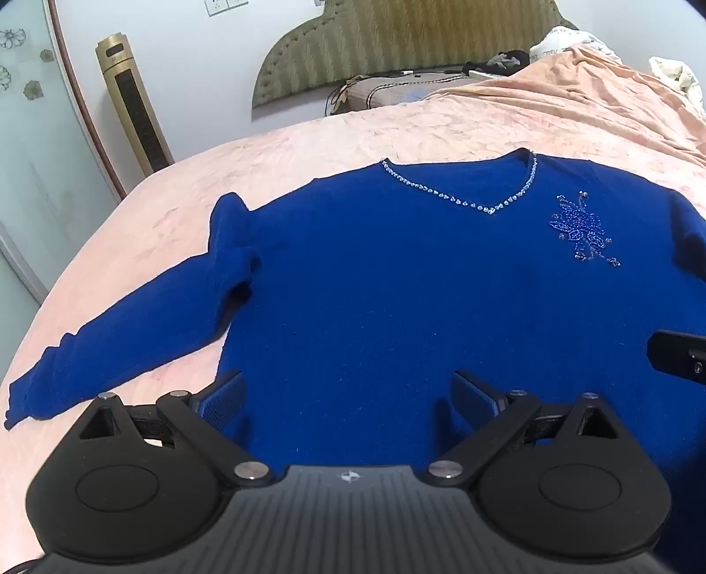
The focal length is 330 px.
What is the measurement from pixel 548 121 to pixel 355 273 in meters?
0.498

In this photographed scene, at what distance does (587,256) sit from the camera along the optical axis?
220mm

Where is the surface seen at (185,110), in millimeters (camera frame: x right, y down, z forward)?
(-703, -794, 1144)

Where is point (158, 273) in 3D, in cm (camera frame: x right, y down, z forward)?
(-20.9, -2.3, 32.3)

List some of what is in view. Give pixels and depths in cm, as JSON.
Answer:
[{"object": "brownish pillow", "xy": [388, 90], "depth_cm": 94.8}, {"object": "pink patterned bedspread", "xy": [308, 146], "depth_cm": 51.6}]

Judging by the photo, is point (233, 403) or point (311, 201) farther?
point (311, 201)

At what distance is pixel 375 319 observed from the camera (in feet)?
0.714

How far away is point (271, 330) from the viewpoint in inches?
8.88

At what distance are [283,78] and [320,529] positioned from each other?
4.900 ft

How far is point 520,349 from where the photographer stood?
0.178 meters

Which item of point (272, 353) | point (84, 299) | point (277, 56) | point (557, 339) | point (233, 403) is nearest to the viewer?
point (233, 403)

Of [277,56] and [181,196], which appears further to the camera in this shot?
[277,56]

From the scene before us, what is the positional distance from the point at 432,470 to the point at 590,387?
150 mm

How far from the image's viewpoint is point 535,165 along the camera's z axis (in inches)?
13.00

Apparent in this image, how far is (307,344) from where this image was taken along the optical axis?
212 mm

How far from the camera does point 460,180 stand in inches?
13.19

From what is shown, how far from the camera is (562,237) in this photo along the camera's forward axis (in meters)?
0.240

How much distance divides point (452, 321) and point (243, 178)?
0.400 metres
